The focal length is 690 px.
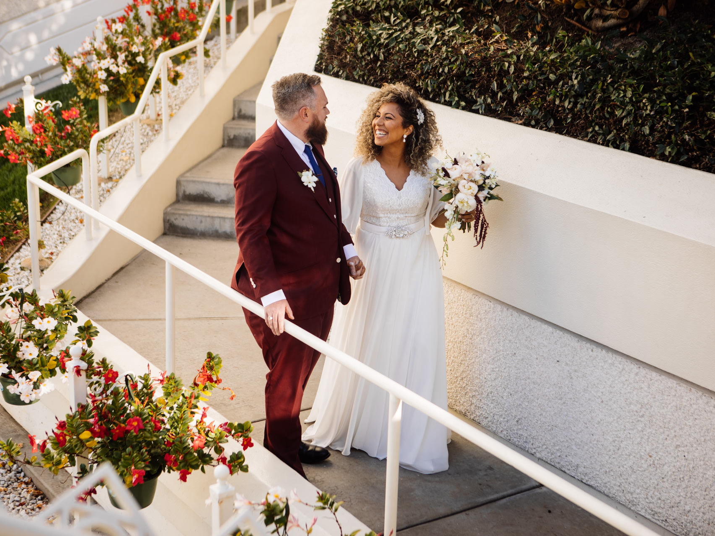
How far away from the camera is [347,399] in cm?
332

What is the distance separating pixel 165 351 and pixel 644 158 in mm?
2798

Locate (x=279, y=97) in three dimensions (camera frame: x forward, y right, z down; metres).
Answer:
(2.77, -0.31, -0.68)

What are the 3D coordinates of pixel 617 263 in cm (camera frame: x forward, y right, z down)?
(293, 110, -2)

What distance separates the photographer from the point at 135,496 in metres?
2.52

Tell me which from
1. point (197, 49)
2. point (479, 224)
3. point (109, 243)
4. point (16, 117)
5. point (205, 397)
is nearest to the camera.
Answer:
point (205, 397)

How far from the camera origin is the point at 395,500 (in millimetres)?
2144

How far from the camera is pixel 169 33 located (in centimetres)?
681

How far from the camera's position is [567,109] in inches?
137

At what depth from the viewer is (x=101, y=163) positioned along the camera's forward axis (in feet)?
19.2

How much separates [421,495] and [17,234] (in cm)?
348

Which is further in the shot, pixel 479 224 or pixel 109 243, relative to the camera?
pixel 109 243

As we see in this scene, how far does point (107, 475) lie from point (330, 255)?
6.37ft

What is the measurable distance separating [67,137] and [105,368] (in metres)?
3.14

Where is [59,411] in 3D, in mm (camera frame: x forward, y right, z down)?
(3693, -1608, 771)

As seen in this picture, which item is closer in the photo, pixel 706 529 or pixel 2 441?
pixel 706 529

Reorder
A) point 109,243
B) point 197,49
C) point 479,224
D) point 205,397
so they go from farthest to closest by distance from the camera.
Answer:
point 197,49 > point 109,243 > point 479,224 > point 205,397

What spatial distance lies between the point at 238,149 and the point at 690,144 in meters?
4.34

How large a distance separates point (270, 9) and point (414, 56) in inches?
136

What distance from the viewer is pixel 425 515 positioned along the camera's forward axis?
114 inches

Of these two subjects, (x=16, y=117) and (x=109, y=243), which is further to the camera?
(x=16, y=117)

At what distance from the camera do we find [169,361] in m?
3.00

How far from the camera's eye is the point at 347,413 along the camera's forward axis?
3.34m
